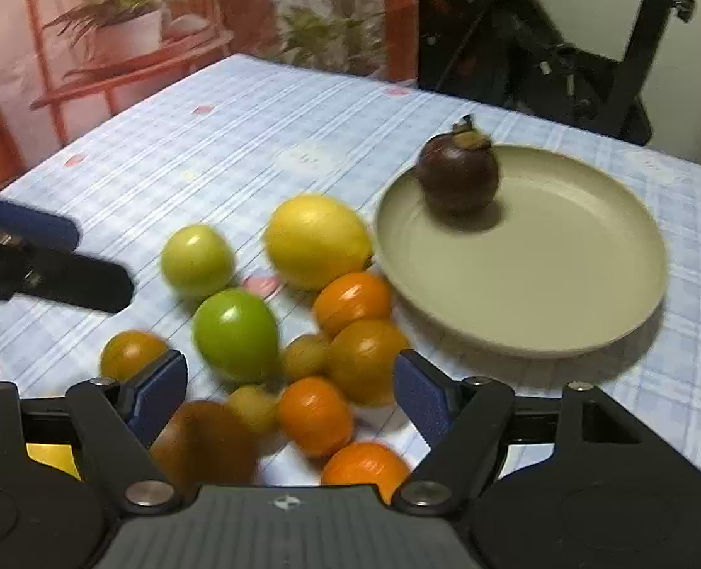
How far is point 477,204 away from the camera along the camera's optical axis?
0.975 feet

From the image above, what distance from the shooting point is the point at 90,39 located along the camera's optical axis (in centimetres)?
71.3

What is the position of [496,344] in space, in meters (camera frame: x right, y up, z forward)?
(0.070, -0.029, 0.217)

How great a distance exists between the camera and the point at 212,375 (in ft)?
0.800

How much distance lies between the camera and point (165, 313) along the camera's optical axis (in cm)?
27.9

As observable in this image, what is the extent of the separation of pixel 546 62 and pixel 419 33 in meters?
0.558

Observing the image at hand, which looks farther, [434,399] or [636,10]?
[636,10]

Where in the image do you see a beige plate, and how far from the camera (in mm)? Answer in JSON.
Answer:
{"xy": [574, 255], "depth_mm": 279}

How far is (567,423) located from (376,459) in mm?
111

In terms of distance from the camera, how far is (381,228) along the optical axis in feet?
0.939

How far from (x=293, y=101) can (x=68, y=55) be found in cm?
57.9

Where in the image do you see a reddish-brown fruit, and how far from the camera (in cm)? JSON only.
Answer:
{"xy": [205, 444], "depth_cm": 16.8}

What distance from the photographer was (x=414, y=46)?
3.645ft

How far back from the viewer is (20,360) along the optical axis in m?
0.250

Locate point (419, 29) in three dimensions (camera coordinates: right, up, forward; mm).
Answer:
(212, 701, 1163)

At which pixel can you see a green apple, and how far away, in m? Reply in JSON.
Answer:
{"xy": [234, 335], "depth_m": 0.218}

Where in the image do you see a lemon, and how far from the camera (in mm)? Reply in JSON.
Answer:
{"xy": [317, 240], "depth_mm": 254}

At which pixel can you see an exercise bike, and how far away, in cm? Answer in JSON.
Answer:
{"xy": [639, 42], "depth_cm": 68.1}

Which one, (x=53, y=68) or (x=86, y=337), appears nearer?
(x=86, y=337)

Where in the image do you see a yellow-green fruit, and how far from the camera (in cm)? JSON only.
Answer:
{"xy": [197, 259], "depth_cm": 25.9}

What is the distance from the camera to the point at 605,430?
7.6cm

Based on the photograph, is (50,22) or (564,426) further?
(50,22)

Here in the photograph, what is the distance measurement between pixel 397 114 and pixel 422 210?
0.560 ft
